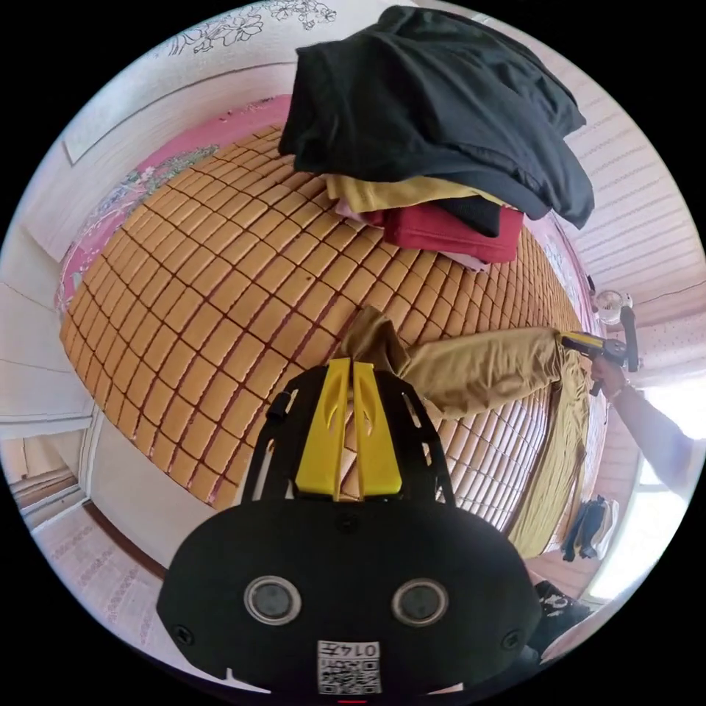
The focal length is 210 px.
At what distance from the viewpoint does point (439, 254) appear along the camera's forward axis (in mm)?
302

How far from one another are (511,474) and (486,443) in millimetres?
129

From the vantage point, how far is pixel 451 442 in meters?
0.256

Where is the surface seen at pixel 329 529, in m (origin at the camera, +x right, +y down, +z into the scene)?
(-0.007, 0.045, 0.044)

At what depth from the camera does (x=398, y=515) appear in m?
0.047

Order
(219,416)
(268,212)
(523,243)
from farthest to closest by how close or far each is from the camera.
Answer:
1. (523,243)
2. (268,212)
3. (219,416)

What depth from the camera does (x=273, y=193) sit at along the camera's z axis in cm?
21.9

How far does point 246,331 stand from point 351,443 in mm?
163

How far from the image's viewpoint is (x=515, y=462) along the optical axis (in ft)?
0.994

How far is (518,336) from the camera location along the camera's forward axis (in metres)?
0.346

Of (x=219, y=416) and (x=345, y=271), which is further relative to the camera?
(x=345, y=271)

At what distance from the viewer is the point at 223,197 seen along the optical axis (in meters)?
0.197

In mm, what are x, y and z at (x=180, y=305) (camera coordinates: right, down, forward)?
(-189, -59, 172)

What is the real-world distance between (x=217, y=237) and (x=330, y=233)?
0.145 meters

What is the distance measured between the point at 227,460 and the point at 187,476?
5.7cm

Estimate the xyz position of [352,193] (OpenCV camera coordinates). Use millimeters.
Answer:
(-2, -154, 154)

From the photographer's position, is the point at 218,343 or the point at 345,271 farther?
the point at 345,271

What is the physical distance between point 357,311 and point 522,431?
15.42 inches

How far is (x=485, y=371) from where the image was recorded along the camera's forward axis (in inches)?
11.39

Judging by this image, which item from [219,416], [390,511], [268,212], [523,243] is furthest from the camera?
[523,243]

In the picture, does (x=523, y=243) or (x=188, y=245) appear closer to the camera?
(x=188, y=245)

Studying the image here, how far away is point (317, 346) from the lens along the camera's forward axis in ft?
0.715

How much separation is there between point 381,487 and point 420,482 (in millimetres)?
13
